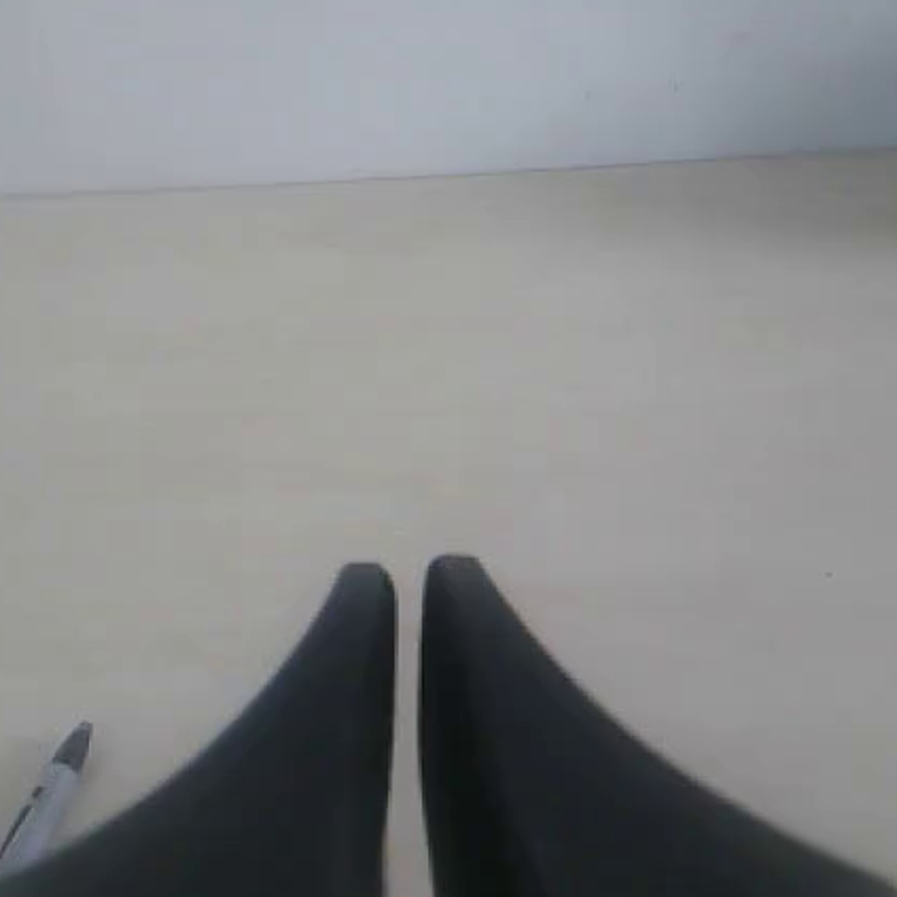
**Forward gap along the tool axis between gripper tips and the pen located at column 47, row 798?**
15.2 cm

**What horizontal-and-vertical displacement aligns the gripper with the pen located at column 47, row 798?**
10.9 cm to the left, 14.9 cm down

